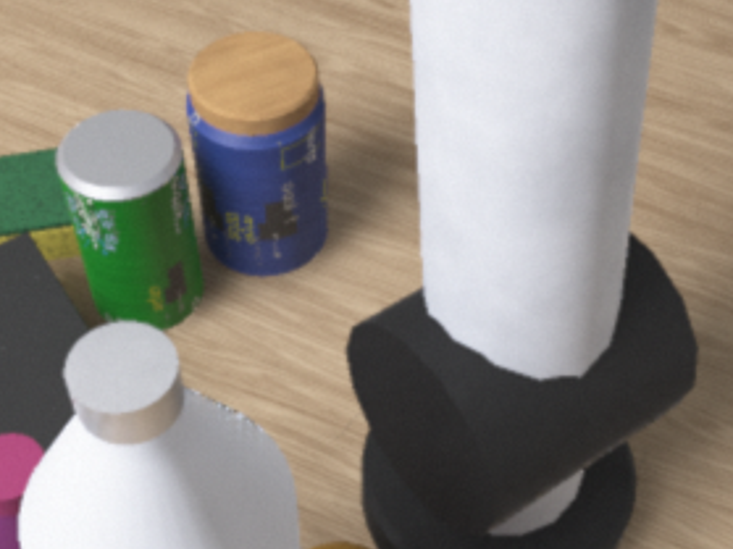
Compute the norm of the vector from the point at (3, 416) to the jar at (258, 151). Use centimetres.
19.4 cm

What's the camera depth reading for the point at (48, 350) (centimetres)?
65.4 cm

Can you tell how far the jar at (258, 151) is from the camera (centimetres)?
65.8 cm

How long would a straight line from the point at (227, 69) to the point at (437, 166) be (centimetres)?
25.2 cm

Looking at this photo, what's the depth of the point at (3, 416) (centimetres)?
62.7 cm

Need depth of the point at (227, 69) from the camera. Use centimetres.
66.7 cm

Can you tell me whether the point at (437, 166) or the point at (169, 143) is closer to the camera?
the point at (437, 166)

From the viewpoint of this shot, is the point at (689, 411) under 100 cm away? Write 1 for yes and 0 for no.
1

